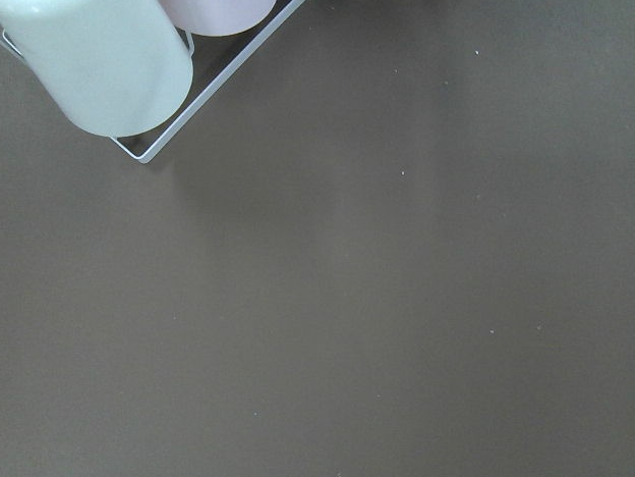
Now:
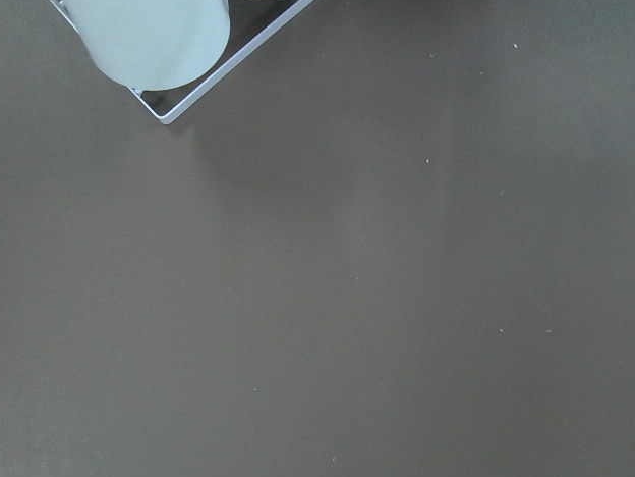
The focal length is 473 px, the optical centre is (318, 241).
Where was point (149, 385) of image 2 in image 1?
[151, 420]
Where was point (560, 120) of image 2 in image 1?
[528, 120]
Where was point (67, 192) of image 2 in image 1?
[55, 238]
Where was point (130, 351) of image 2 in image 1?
[130, 387]
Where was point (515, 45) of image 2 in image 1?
[476, 51]
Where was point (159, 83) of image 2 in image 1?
[129, 129]
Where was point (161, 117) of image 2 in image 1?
[139, 157]
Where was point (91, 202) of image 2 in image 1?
[78, 246]
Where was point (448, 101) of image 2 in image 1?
[417, 113]
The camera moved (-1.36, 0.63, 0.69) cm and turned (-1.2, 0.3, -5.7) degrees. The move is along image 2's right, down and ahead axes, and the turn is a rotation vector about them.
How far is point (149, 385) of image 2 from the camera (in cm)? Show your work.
Same point in image 1: (151, 420)
Lens distortion: small
Corrected for the turn = (151, 420) rotated by (1.2, -0.3, 5.7) degrees = (133, 392)
Parallax in x = 133 - 149 = -16 px
Pixels from centre = 133 - 318 = -185 px
Depth = (focal length · move right - pixels from centre · move ahead) / parallax = (473 · (-1.36) - (-185) · 0.69) / (-16) = (-643.28 - (-127.65)) / (-16) = -515.63 / (-16) = 32.2 cm
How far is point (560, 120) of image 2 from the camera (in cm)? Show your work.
Same point in image 1: (528, 120)
Lens distortion: small
Corrected for the turn = (528, 120) rotated by (1.2, -0.3, 5.7) degrees = (538, 131)
Parallax in x = 538 - 560 = -22 px
Pixels from centre = 538 - 318 = 220 px
Depth = (focal length · move right - pixels from centre · move ahead) / parallax = (473 · (-1.36) - 220 · 0.69) / (-22) = (-643.28 - 151.8) / (-22) = -795.08 / (-22) = 36.1 cm
